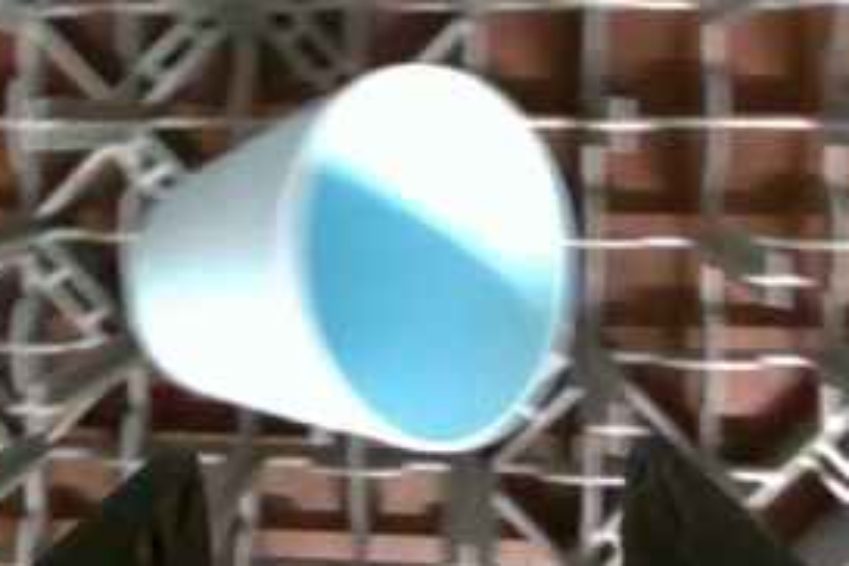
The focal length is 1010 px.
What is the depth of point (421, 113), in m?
0.215
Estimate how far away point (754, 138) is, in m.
0.326
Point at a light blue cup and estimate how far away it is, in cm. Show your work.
Location: (412, 191)
Edge pixels: (171, 194), (570, 294)
Size in the image = sqrt((570 - 171)**2 + (294 - 194)**2) = 411 px
Actual size ~ 9.2 cm
Depth = focal length * actual size / size in the image = 1010 * 9.2 / 411 = 22.6 cm
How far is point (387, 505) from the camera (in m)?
0.344
